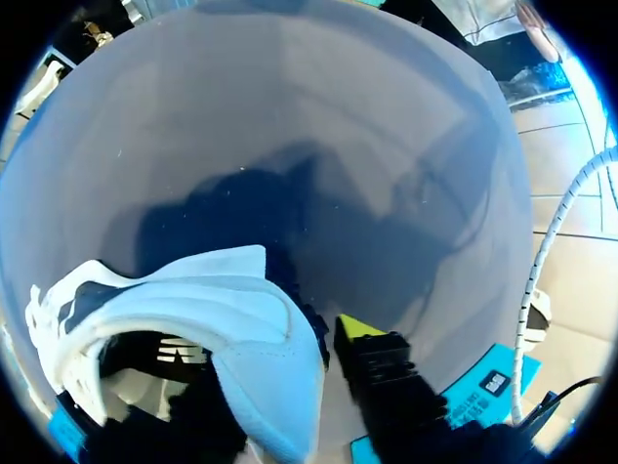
Find the distance between point (332,160) and the camera. Roughly is fine. Say it as you would aloud.
one hundred fifty-three millimetres

Find the distance between point (135,230) and the camera. Roughly is fine. Say it as you would aloud.
one hundred eighteen millimetres

Find the distance between point (346,119) and the camera. Roughly is fine. Say it as you would aloud.
one hundred fifty-five millimetres

Find the distance between point (407,79) and the camera. Roughly is fine. Say it as you would aloud.
one hundred seventy-two millimetres

Find the distance between point (382,103) and the camera. Roughly is fine. Say it as you would aloud.
one hundred sixty-three millimetres

Find the distance between point (390,147) and the camera. Roughly is fine. Say it as you would aloud.
one hundred sixty-five millimetres

So how far away from us is point (282,117) in this picture? Roughly is fine. Say it as you would aloud.
one hundred forty-three millimetres

